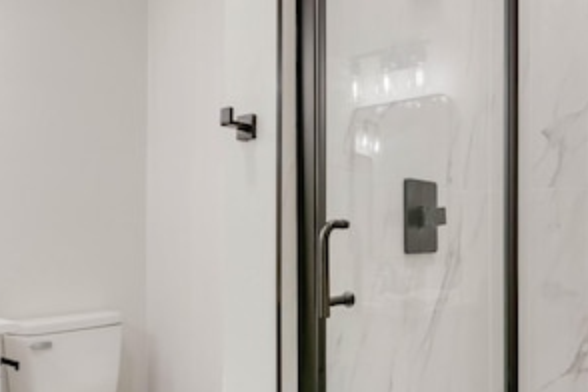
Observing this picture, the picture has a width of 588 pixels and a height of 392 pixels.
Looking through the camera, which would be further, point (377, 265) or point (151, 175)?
point (151, 175)

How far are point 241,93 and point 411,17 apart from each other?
0.40 meters

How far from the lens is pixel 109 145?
2.65m

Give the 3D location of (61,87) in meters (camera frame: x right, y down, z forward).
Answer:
(-0.94, -0.44, 2.50)

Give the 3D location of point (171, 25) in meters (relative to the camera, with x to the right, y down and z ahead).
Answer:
(-0.53, -0.75, 2.69)

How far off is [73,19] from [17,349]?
52.7 inches

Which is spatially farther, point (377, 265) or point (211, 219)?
point (211, 219)

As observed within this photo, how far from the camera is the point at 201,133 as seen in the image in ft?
8.25

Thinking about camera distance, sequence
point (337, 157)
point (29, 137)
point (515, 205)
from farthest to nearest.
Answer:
point (29, 137), point (515, 205), point (337, 157)

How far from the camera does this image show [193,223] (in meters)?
2.53

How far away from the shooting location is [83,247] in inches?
99.5

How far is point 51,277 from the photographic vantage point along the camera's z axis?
2.42 metres

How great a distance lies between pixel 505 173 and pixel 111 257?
1.80m

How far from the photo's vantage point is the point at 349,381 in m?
1.09

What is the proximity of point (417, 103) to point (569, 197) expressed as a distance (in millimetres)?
596

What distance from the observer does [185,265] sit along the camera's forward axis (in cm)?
256

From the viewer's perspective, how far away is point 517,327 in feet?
4.71

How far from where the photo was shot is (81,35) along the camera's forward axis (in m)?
2.58

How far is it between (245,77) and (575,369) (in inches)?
45.5

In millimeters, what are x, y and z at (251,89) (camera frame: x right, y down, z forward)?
(-80, -207, 1178)

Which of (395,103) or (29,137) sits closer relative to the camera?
(395,103)

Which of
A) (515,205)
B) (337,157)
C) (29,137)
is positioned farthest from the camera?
(29,137)

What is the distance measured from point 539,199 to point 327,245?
2.76ft
